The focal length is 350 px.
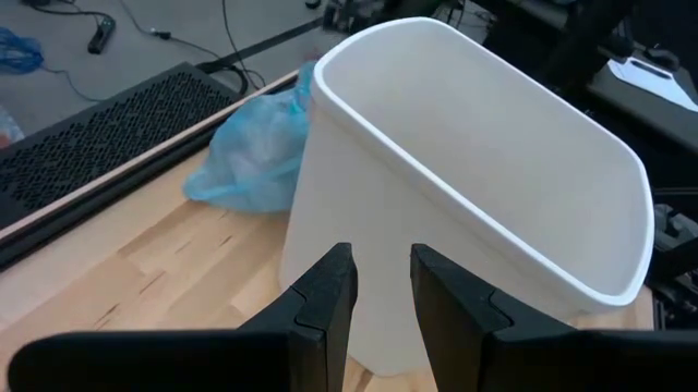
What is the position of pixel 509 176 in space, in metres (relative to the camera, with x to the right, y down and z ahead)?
(0.147, -0.021, 0.328)

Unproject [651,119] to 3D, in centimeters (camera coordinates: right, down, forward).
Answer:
(72.1, -19.4, 84.0)

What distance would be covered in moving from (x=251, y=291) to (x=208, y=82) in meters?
0.751

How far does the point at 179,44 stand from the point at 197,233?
1935 millimetres

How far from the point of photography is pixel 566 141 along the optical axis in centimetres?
29.0

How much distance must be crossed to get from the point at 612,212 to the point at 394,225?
16.2cm

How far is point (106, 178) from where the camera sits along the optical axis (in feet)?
1.387

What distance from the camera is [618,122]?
86.6 cm

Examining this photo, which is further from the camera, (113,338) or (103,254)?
(103,254)

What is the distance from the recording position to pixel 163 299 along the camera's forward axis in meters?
0.372

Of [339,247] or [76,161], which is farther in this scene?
[76,161]

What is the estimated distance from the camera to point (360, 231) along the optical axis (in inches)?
9.90

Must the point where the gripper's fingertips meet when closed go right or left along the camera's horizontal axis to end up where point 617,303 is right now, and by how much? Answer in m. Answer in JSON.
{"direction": "right", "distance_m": 0.119}

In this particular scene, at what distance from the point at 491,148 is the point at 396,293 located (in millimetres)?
163

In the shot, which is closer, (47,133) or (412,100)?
(412,100)

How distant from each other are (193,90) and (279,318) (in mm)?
999

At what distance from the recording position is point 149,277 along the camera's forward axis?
38.1cm

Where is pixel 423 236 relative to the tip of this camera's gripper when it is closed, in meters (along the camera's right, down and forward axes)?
(0.033, 0.003, 0.103)

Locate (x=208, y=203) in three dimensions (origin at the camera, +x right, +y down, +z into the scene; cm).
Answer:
(-18.3, 0.4, 45.2)

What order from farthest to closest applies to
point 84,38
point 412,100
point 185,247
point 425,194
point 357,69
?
1. point 84,38
2. point 185,247
3. point 412,100
4. point 357,69
5. point 425,194

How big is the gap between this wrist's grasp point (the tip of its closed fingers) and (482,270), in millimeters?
113

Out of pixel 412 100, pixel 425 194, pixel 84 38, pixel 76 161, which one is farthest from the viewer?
pixel 84 38

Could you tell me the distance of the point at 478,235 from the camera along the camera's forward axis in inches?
7.30

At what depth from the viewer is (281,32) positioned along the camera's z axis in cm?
232.1

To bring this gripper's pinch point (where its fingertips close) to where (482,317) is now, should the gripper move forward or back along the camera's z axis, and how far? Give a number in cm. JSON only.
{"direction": "back", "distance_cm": 4.7}

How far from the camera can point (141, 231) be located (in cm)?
40.6

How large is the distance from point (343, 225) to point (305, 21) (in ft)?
8.499
